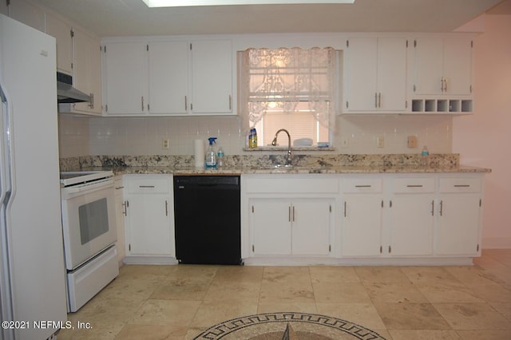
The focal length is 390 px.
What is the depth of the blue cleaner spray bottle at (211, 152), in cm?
402.3
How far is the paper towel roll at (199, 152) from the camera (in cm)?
397.5
